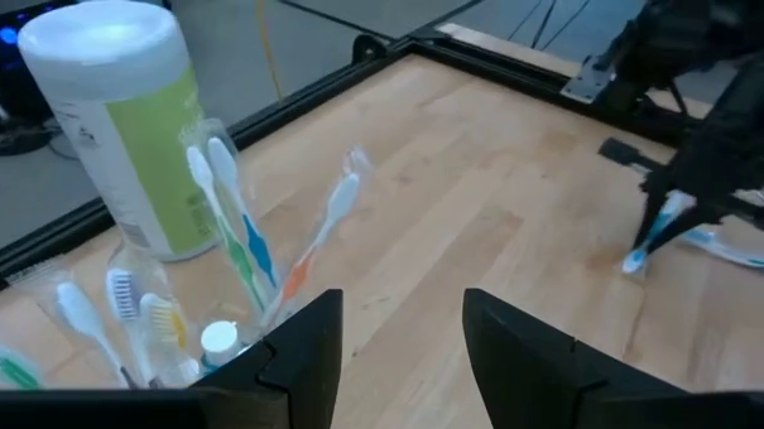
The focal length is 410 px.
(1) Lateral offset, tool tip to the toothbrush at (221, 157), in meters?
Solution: 0.100m left
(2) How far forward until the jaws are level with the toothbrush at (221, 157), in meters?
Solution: 0.162m
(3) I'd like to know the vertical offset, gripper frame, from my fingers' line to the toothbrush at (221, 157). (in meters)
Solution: 0.011m up
